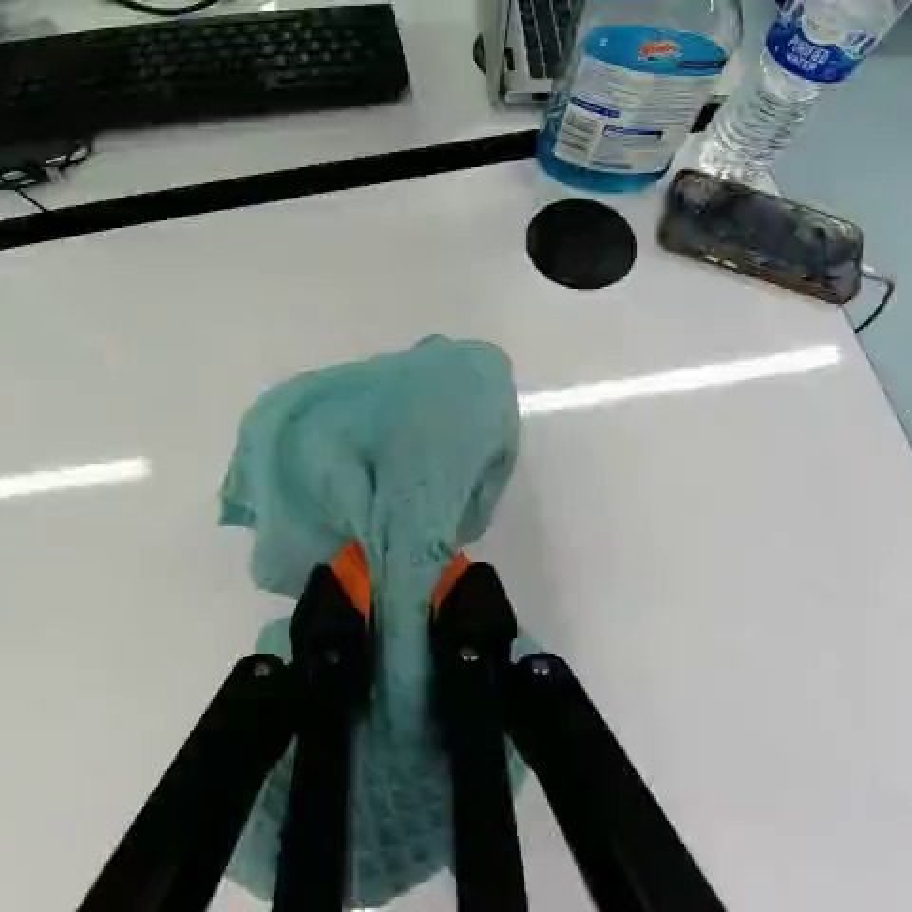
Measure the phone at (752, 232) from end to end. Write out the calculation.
True span: about 16.2 cm
Endpoints: (667, 205), (861, 267)
Span in pixels = sqrt((861 - 667)^2 + (267 - 205)^2) = 204 px
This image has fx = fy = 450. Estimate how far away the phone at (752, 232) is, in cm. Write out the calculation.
Depth = focal length * true span / span in pixels = 450 * 16.2 / 204 = 35.7 cm
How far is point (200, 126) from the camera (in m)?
0.408
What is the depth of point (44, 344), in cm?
35.6
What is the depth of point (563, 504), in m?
0.317
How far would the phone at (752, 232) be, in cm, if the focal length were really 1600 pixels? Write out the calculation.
Depth = focal length * true span / span in pixels = 1600 * 16.2 / 204 = 127.1 cm
